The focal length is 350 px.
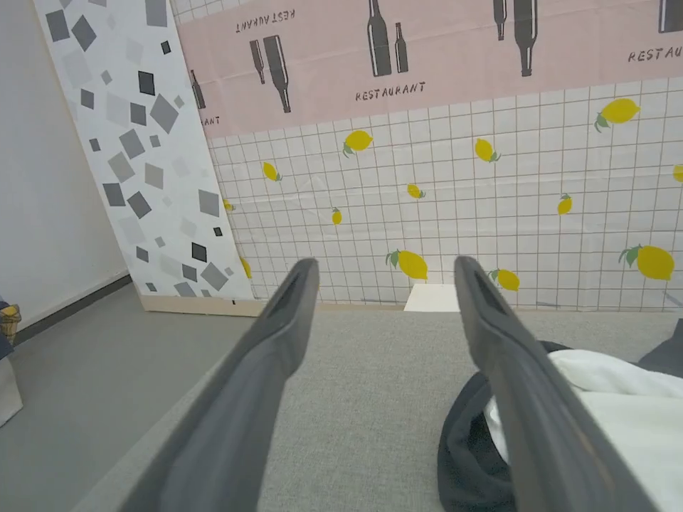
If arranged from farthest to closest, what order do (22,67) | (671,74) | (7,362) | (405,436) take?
1. (22,67)
2. (7,362)
3. (671,74)
4. (405,436)

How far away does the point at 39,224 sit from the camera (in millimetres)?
1547

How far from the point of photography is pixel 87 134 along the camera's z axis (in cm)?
125.0

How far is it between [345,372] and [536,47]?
77.8cm

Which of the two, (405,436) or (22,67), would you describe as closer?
(405,436)

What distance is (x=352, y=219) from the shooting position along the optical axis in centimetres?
102.2

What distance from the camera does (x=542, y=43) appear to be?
27.15 inches

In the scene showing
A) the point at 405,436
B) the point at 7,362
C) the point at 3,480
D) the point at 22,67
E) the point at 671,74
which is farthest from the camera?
the point at 22,67

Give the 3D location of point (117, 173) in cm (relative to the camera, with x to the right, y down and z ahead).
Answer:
(-78.9, -29.2, 127.8)

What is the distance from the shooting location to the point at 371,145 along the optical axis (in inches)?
35.95

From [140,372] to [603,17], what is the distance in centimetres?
156.4

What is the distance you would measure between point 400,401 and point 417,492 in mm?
88

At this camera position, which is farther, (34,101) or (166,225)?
(34,101)

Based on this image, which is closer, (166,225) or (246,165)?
(246,165)

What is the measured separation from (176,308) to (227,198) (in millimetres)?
600

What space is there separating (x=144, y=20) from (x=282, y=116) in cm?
48.8

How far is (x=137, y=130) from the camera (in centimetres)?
116.7

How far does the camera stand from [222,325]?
4.433 feet

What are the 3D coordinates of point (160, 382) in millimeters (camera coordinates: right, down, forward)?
(-548, 382, 1112)

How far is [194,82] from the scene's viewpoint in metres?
1.023

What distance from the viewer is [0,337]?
1.058 metres

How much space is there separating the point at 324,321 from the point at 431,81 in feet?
2.064

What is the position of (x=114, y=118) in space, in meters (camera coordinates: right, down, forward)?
(-0.746, -0.454, 1.180)
